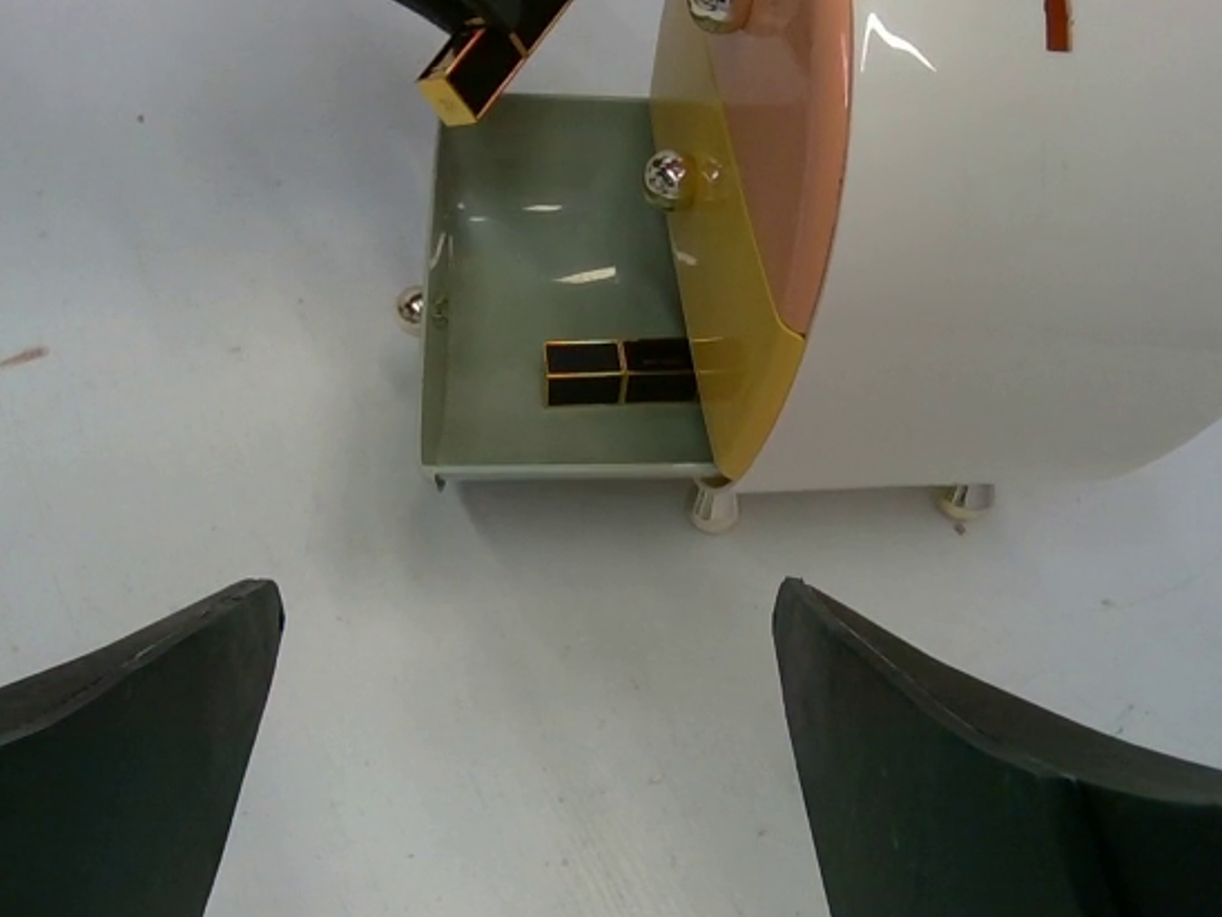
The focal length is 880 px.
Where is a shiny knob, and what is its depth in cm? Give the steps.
Position in the image: (667, 177)
Edges: (671, 150), (671, 210)
Size in the image = 210 − 150 = 60 px
Physical size ≈ 2.2 cm
Distance from the camera = focal length × physical size ÷ size in the image = 880 × 2.2 ÷ 60 = 32.3 cm
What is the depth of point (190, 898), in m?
0.12
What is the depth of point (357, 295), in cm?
47.3
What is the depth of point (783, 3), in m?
0.24
